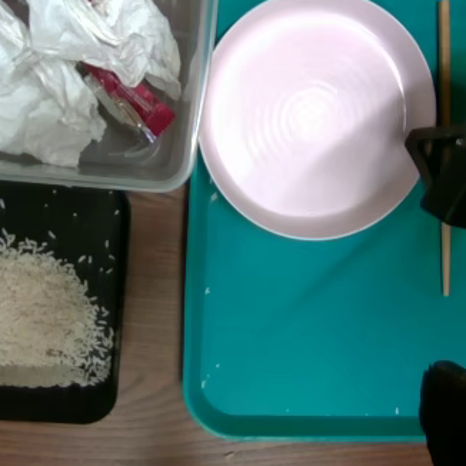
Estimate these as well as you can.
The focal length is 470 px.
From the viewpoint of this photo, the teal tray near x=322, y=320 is 393 mm away.
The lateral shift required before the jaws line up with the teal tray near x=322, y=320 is 101 mm right.
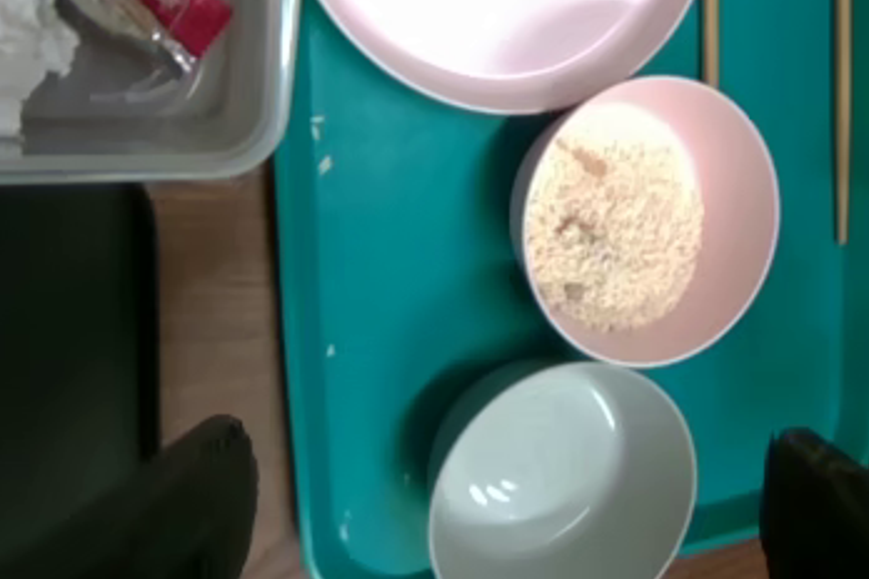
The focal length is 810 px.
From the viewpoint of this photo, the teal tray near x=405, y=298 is 348 mm away.
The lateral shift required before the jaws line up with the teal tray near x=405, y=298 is 45 mm left.
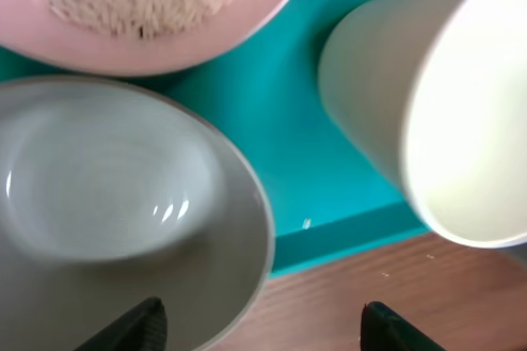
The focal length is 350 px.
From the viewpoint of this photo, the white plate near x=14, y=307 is 138 mm away.
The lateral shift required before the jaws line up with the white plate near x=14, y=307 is 100 mm left.
